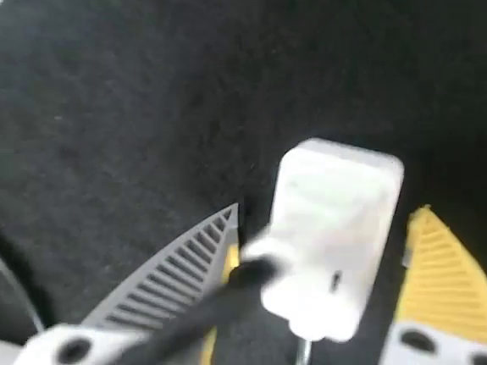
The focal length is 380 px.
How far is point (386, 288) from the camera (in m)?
0.124
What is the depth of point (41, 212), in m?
0.134
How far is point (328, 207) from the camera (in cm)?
10.5
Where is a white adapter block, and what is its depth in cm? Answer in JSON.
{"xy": [337, 190], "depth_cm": 10.4}
